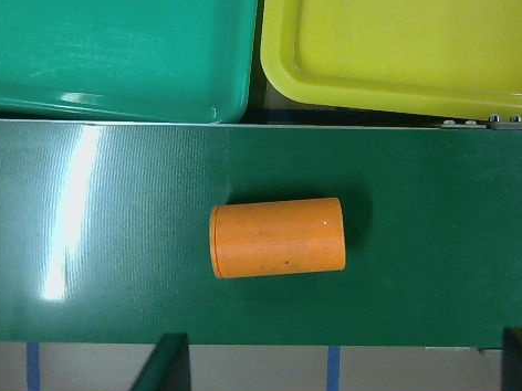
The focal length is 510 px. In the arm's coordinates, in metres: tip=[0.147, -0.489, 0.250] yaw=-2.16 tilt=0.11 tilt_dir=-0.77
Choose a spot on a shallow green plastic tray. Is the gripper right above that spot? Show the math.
Shallow green plastic tray: pixel (98, 4)
Where the gripper would land: (320, 252)
Offset right in the image ≈ -0.162 m
Offset up in the image ≈ 0.179 m
Image right, in the arm's axes = (cos(yaw), sin(yaw)) = (cos(-2.16), sin(-2.16)) = (-0.556, -0.831)
Image up, in the arm's axes = (-sin(yaw), cos(yaw)) = (0.831, -0.556)
Move = offset right × image right + offset up × image up = -0.162 × (-0.556, -0.831) + 0.179 × (0.831, -0.556) = (0.239, 0.035) m
New position = tip + move = (0.147, -0.489) + (0.239, 0.035) = (0.386, -0.454) m
Length of the move = √(0.239² + 0.035²) = 0.242 m
Lined up (within 0.02 m)? 0.242 ≥ 0.02, so no
